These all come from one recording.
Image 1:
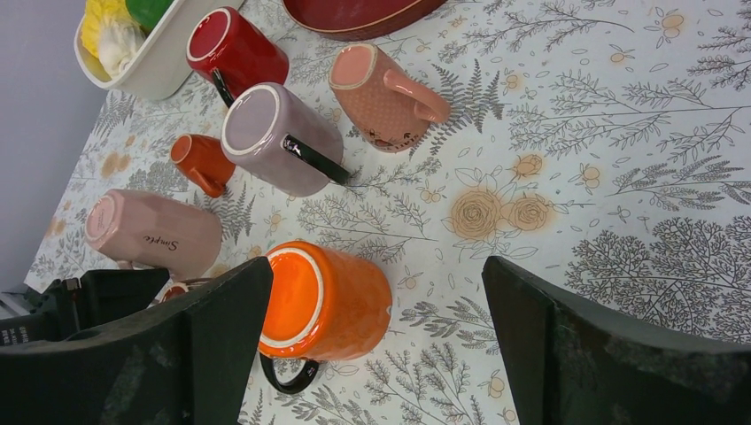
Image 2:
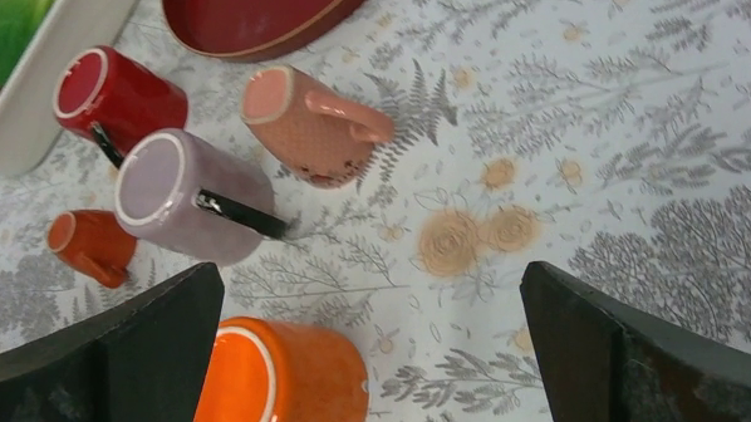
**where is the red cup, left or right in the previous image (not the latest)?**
Left

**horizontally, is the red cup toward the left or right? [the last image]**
Left

